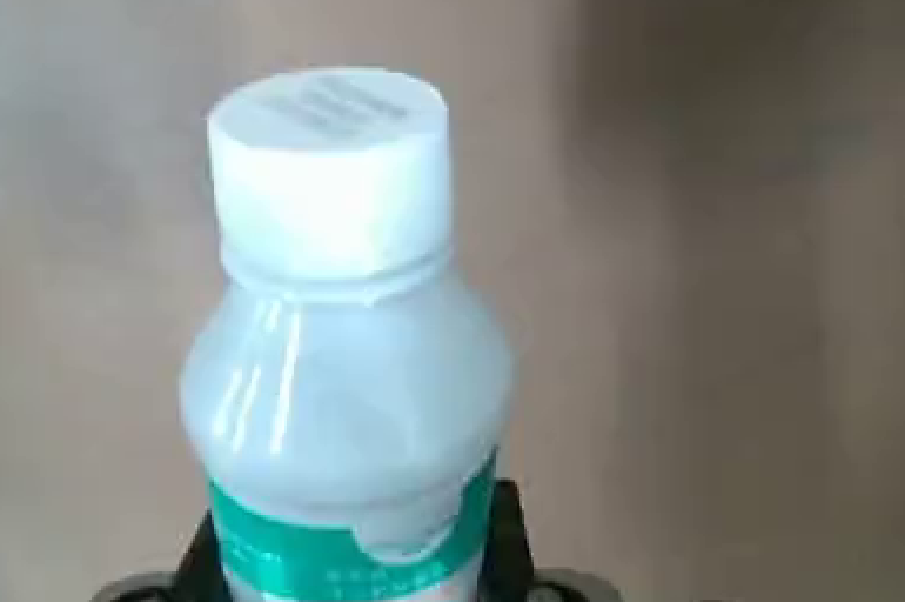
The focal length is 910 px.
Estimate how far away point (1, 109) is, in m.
0.219
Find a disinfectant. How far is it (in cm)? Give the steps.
Location: (351, 372)
Opposite edges: (182, 413), (506, 413)
Apparent size = 506 − 182 = 324 px
Actual size ≈ 4.1 cm
Depth = focal length × actual size ÷ apparent size = 910 × 4.1 ÷ 324 = 11.5 cm
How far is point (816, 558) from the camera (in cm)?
27.0
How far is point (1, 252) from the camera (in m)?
0.240
